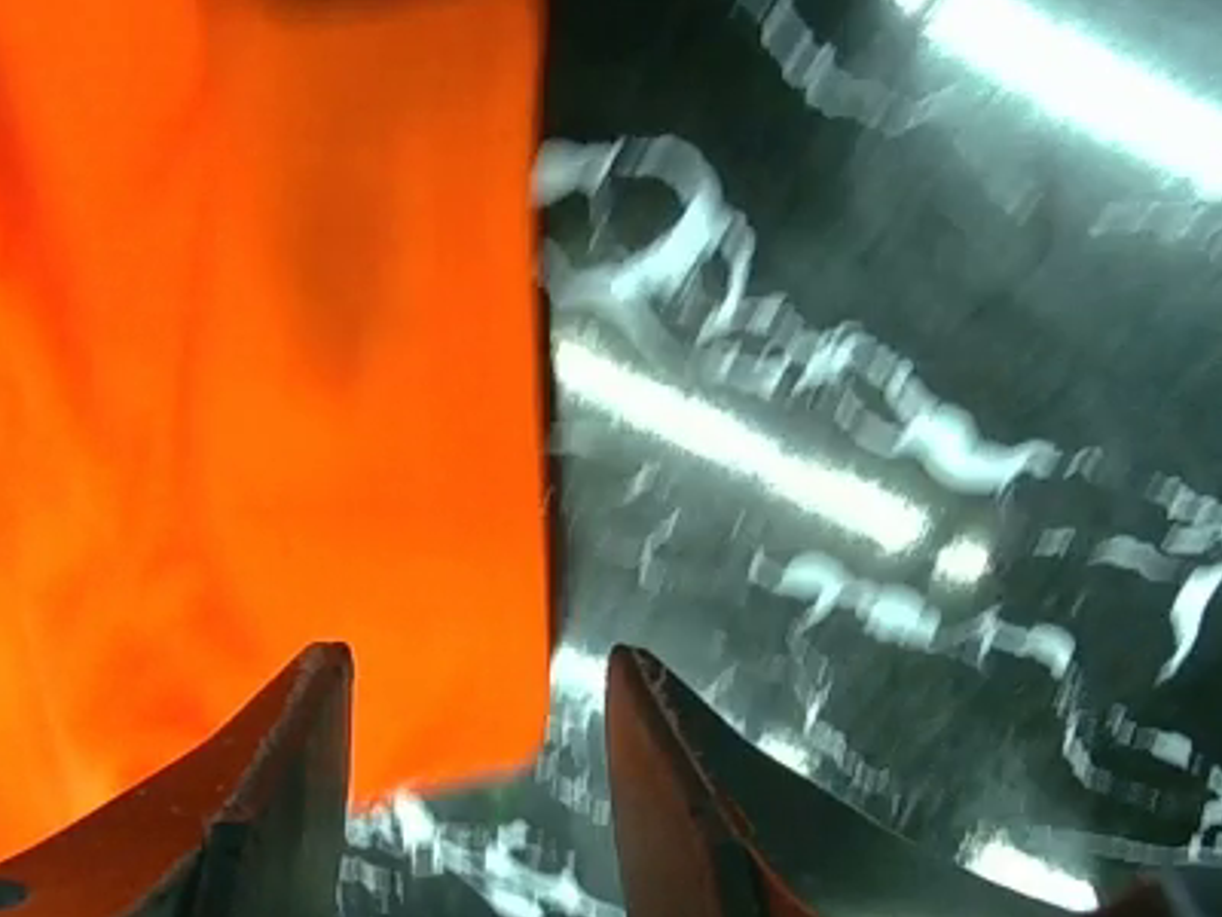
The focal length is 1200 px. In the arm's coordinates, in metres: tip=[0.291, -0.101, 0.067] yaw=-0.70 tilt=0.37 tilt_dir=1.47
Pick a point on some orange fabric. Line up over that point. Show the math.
Orange fabric: at (38, 340)
Where the gripper would land: (550, 456)
Error right in the picture ~ -0.087 m
Error up in the picture ~ 0.016 m
Picture right, in the arm's axes = (cos(yaw), sin(yaw)) = (cos(-0.70), sin(-0.70)) = (0.765, -0.644)
Picture up, in the arm's axes = (-sin(yaw), cos(yaw)) = (0.644, 0.765)
Move = error right * picture right + error up * picture up = -0.087 * (0.765, -0.644) + 0.016 * (0.644, 0.765) = (-0.056, 0.068) m
New position = tip + move = (0.291, -0.101) + (-0.056, 0.068) = (0.235, -0.033) m
Distance to move = sqrt((-0.056)**2 + 0.068**2) = 0.088 m
Lined up already (within 0.02 m)? 0.088 >= 0.02, so no
